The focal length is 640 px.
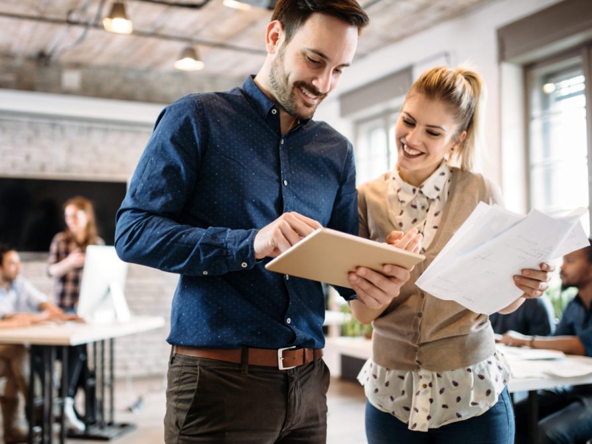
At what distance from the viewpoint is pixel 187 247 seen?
1.15 metres

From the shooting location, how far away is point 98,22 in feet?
17.6

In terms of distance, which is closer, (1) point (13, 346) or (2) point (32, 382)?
(2) point (32, 382)

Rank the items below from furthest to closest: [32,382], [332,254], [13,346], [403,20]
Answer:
1. [403,20]
2. [13,346]
3. [32,382]
4. [332,254]

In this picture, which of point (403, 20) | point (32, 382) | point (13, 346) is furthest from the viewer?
point (403, 20)

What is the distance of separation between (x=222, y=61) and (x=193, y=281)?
5822mm

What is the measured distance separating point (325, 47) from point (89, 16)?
15.0 ft

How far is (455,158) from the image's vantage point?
5.88 feet

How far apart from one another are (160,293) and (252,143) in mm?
5800

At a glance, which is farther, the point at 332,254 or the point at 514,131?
the point at 514,131

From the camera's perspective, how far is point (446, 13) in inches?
207

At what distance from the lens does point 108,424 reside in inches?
180

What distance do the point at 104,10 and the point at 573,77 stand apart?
144 inches

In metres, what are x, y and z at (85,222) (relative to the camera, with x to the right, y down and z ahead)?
(-1.66, 0.01, 5.01)

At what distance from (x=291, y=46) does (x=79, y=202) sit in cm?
401

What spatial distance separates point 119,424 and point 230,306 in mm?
3811

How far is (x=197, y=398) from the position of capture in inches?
46.5

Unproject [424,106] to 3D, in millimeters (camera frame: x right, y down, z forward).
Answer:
(332, -299, 1669)

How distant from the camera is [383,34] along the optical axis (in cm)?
577

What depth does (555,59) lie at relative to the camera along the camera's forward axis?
477 cm

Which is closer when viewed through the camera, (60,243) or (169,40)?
(60,243)

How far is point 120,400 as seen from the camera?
5.62m

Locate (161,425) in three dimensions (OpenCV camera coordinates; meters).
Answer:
(-1.00, 1.51, 4.73)
